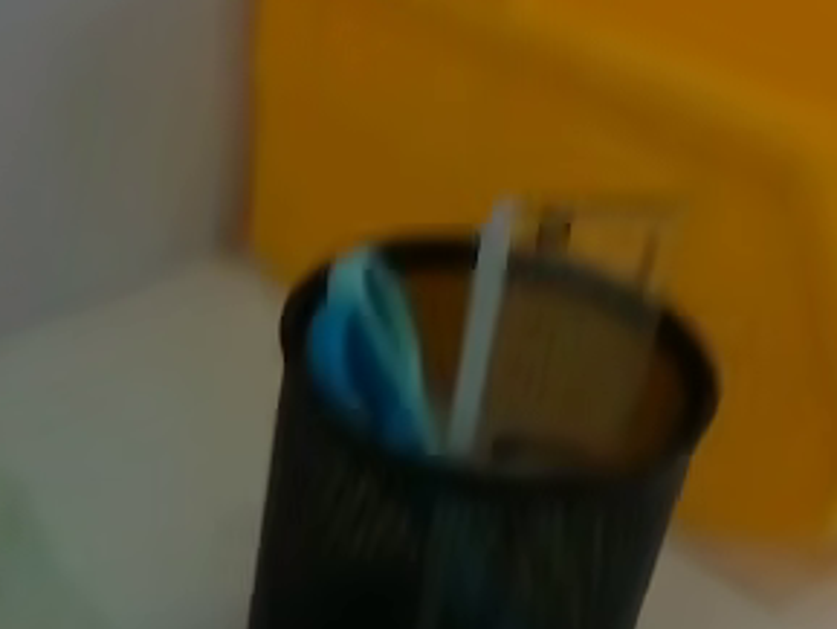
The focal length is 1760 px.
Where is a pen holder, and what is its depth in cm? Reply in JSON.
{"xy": [441, 601], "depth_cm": 31.7}
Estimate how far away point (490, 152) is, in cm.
43.5
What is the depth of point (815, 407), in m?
0.391
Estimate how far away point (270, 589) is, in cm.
34.9
